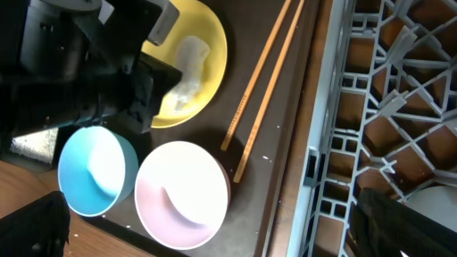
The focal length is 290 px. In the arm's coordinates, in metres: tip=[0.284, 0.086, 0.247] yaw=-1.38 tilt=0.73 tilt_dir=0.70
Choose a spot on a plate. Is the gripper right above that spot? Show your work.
Plate: pixel (204, 39)
Spot straight below the gripper: (298, 180)
Offset right in the picture ≈ -0.111 m
Offset up in the picture ≈ 0.183 m
Picture right, in the arm's axes = (cos(yaw), sin(yaw)) = (cos(-1.38), sin(-1.38)) = (0.190, -0.982)
Picture up, in the arm's axes = (-sin(yaw), cos(yaw)) = (0.982, 0.190)
Move = offset right · picture right + offset up · picture up = -0.111 · (0.190, -0.982) + 0.183 · (0.982, 0.190) = (0.159, 0.144) m
Target = tip + move = (0.284, 0.086) + (0.159, 0.144) = (0.443, 0.230) m
Distance to move = √(0.159² + 0.144²) = 0.215 m
Lined up (within 0.02 m)? 0.215 ≥ 0.02, so no
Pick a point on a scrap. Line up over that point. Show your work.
Scrap: pixel (189, 75)
Spot straight below the gripper: (298, 180)
Offset right in the picture ≈ -0.130 m
Offset up in the picture ≈ 0.134 m
Picture right, in the arm's axes = (cos(yaw), sin(yaw)) = (cos(-1.38), sin(-1.38)) = (0.190, -0.982)
Picture up, in the arm's axes = (-sin(yaw), cos(yaw)) = (0.982, 0.190)
Move = offset right · picture right + offset up · picture up = -0.130 · (0.190, -0.982) + 0.134 · (0.982, 0.190) = (0.107, 0.153) m
Target = tip + move = (0.284, 0.086) + (0.107, 0.153) = (0.391, 0.239) m
Distance to move = √(0.107² + 0.153²) = 0.187 m
Lined up before moving (within 0.02 m)? 0.187 ≥ 0.02, so no
